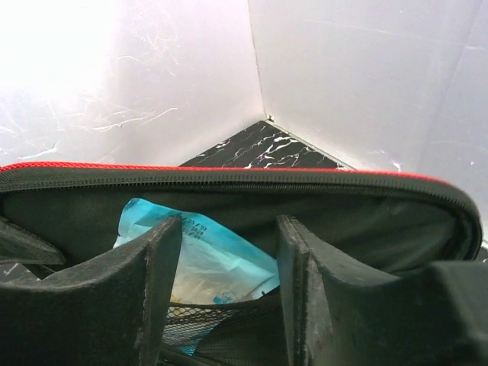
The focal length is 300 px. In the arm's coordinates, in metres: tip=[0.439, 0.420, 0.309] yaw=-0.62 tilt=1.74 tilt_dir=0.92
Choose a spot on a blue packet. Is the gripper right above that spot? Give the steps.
Blue packet: pixel (223, 270)
Going straight down, the gripper lands at: (228, 219)
Gap right in the image ~ -0.009 m
Gap up in the image ~ -0.008 m
Image right, in the arm's axes = (cos(yaw), sin(yaw)) = (cos(-0.62), sin(-0.62)) = (0.814, -0.581)
Image up, in the arm's axes = (-sin(yaw), cos(yaw)) = (0.581, 0.814)
Move = gap right * image right + gap up * image up = -0.009 * (0.814, -0.581) + (-0.008) * (0.581, 0.814) = (-0.012, -0.001) m
Goal = tip + move = (0.439, 0.420) + (-0.012, -0.001) = (0.427, 0.419) m
Distance to move = sqrt((-0.012)**2 + (-0.001)**2) = 0.012 m
Lined up (within 0.02 m)? 0.012 < 0.02, so yes
